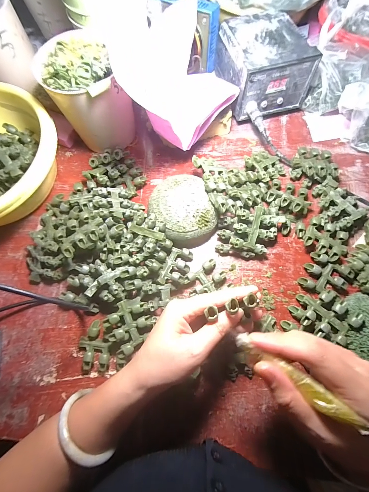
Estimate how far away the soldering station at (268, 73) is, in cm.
37.8
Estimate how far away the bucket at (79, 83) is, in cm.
34.1
